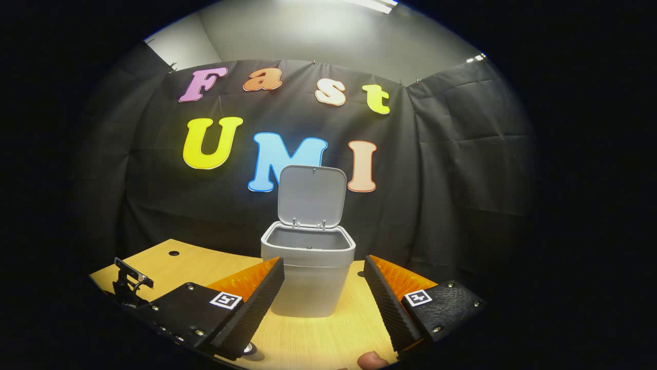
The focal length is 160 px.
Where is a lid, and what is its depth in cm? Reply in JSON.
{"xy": [311, 184], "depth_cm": 46.6}
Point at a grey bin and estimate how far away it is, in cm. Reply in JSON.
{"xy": [304, 238], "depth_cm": 48.2}
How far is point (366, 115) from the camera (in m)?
0.837
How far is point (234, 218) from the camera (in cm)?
65.5
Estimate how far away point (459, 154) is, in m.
0.654
